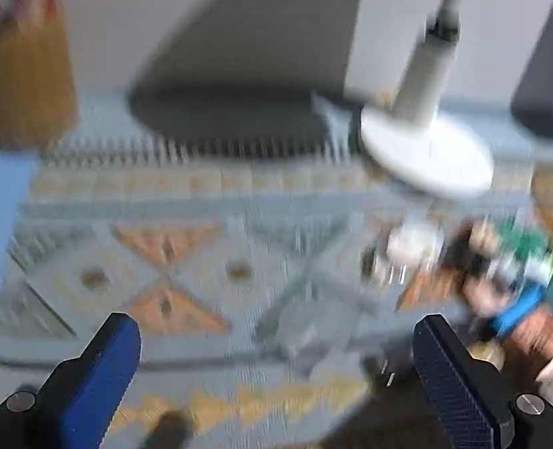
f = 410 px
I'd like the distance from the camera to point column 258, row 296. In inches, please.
10.4 inches
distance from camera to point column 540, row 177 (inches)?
17.4 inches
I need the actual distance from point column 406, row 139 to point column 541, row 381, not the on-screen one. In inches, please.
10.6 inches
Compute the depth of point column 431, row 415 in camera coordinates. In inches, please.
8.6 inches
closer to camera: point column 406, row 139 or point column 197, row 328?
point column 197, row 328
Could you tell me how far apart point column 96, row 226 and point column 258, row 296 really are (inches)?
5.1 inches
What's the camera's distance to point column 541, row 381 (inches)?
9.1 inches
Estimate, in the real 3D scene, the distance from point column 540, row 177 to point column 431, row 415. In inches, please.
14.6 inches
